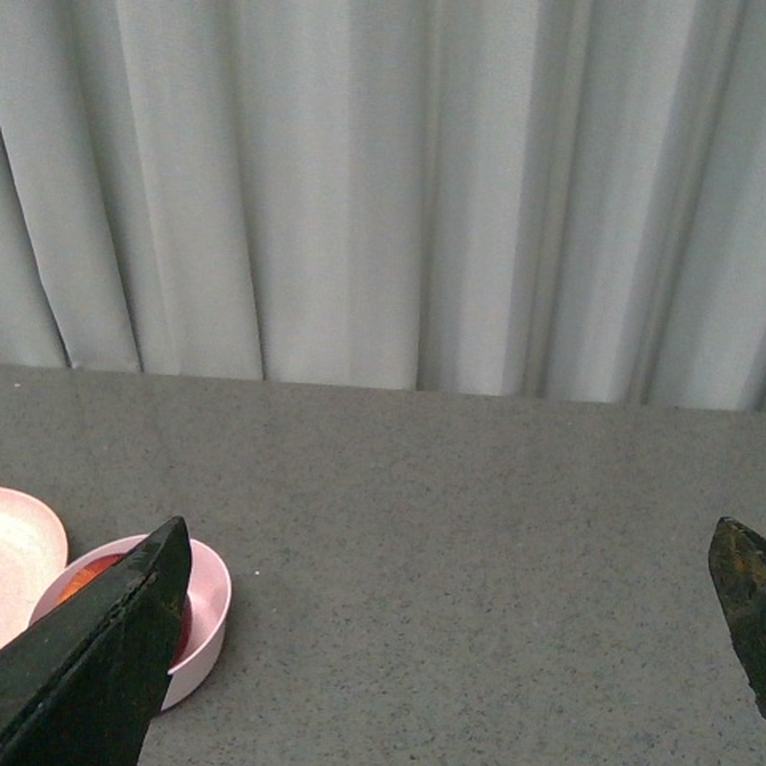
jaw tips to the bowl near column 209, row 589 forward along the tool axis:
22.7 centimeters
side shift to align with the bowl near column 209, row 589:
Left by 12.7 centimeters
